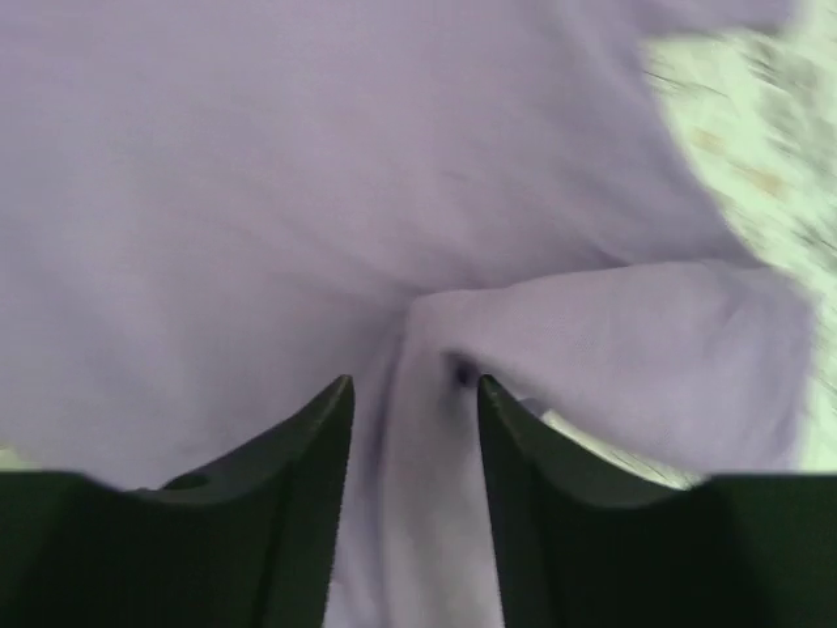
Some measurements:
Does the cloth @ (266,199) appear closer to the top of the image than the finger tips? Yes
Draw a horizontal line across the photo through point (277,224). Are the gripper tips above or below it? Below
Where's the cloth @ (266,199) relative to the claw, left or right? Left
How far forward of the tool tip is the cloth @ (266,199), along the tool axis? 0.107 m
